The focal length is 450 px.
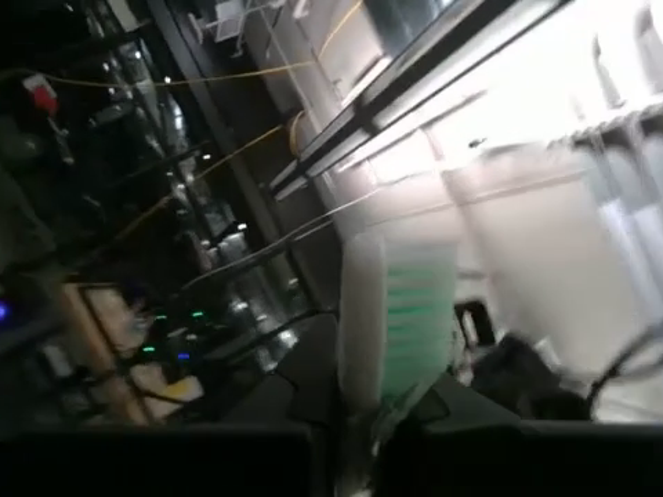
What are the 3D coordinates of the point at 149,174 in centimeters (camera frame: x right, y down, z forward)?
(-179.7, -72.9, 430.7)

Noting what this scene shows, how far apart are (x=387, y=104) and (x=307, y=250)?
3.140m

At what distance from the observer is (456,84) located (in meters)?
1.720

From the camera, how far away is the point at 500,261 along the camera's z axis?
3.215 metres

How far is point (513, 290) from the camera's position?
3210mm

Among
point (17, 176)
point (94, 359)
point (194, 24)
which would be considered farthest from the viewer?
point (194, 24)

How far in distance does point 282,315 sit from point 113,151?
235.6 cm

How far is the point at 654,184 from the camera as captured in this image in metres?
1.557

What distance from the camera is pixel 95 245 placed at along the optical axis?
4.074m

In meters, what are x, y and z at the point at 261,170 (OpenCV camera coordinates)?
(-0.756, -0.835, 4.772)

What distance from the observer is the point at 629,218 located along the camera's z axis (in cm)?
165.8

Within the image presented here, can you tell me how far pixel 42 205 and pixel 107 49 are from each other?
1.654 m

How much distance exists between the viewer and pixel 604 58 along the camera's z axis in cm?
153.7

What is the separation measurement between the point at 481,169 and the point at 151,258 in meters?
3.054

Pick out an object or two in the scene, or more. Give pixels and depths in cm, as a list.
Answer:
- toothbrush (362, 401): 6.9 cm

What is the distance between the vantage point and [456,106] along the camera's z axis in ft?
9.691

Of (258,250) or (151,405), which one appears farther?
(258,250)

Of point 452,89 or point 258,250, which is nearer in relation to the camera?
point 452,89
